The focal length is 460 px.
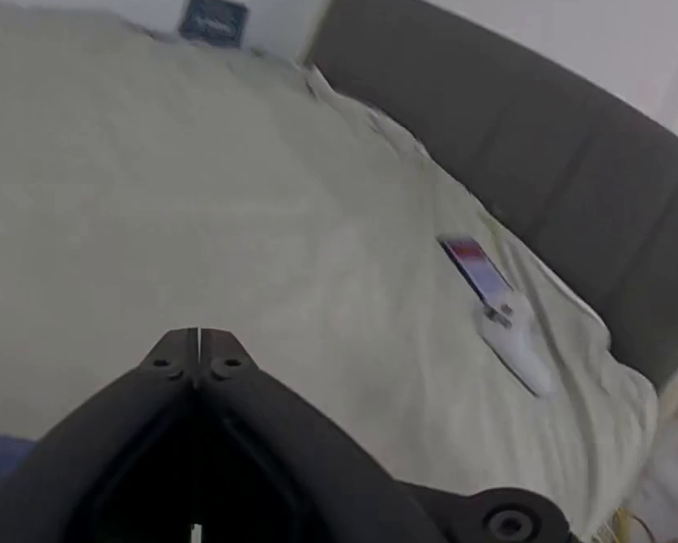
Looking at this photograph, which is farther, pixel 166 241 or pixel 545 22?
pixel 545 22

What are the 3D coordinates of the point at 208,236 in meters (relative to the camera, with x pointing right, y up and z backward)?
(-0.126, 0.032, -0.434)

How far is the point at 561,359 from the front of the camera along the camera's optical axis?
578mm

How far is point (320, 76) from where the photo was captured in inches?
39.52

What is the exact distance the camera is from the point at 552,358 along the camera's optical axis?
0.59 meters

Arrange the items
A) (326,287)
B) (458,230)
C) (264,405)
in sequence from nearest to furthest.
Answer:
1. (264,405)
2. (326,287)
3. (458,230)

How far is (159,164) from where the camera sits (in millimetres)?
479

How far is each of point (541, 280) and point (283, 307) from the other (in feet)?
1.43

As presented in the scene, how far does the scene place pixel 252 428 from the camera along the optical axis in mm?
81

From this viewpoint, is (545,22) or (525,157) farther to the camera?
(545,22)

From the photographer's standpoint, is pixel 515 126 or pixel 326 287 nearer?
pixel 326 287

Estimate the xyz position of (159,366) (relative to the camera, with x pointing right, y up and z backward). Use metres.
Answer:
(-0.036, -0.022, -0.093)

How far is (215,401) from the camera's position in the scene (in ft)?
0.28

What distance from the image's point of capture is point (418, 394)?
1.390ft

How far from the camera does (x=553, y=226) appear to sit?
697 mm

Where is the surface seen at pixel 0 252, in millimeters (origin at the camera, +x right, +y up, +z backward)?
(-251, 0, -284)

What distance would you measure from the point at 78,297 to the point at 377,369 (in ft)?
0.86

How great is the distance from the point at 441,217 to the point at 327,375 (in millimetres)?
406

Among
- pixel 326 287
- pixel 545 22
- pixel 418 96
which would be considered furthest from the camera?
pixel 545 22

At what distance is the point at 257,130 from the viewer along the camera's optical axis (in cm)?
66.6

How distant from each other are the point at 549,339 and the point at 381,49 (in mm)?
709

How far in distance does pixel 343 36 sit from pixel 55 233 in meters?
0.94

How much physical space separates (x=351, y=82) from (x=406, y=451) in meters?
0.89
